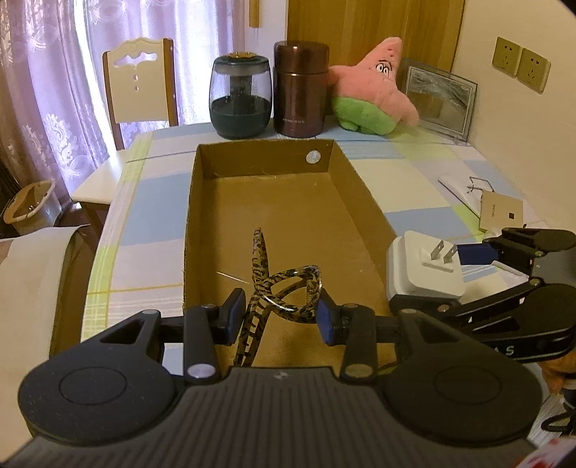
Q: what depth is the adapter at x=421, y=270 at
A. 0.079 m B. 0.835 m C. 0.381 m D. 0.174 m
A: D
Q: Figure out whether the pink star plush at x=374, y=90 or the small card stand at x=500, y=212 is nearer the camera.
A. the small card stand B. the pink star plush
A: A
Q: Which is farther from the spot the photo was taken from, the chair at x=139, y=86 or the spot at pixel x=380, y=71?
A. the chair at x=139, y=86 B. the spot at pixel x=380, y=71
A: A
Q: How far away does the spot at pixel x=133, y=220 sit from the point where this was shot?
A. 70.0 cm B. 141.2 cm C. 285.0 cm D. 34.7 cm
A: D
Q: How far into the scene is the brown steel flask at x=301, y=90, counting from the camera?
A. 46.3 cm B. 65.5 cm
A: A
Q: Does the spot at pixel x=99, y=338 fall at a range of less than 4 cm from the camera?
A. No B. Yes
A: A
